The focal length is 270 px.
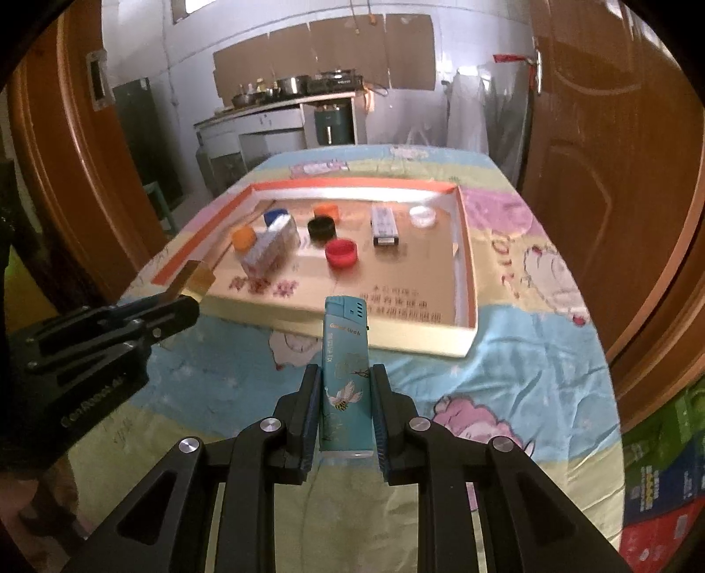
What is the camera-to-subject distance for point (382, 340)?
18.2cm

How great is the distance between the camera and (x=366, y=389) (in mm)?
117

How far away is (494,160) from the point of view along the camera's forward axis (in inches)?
51.06

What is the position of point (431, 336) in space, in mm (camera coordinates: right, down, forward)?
(53, 22, 166)

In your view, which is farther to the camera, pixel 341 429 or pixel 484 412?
pixel 484 412

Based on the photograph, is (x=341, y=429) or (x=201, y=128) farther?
(x=201, y=128)

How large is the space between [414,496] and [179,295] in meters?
0.178

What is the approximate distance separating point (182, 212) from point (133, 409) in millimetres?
2517

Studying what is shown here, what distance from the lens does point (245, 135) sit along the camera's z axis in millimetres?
1590

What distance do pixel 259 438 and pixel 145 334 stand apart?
7.3cm

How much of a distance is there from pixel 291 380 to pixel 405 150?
21.18 inches

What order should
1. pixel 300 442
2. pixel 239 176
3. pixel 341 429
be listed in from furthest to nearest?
1. pixel 239 176
2. pixel 341 429
3. pixel 300 442

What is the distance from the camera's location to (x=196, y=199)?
7.357 ft

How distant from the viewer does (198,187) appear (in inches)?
94.26

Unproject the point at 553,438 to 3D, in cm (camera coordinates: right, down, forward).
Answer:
(13.5, 9.0, 12.3)

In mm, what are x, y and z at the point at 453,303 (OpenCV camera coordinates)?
(86, 1, 211)

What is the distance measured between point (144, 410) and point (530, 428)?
29.0 centimetres

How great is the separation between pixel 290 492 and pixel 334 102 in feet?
6.090

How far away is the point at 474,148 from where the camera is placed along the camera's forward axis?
1126 mm

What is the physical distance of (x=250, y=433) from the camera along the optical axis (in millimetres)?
72

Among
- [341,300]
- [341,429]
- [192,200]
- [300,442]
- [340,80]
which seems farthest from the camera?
[192,200]

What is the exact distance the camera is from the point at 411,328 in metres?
0.165

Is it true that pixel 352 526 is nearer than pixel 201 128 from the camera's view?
Yes
